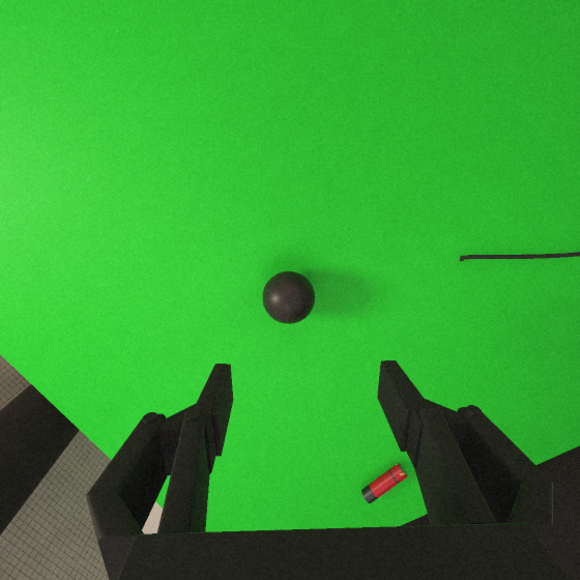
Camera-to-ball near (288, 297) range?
22.2 centimetres
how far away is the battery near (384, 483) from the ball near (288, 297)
23.6 centimetres
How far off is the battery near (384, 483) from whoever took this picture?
32.3 centimetres
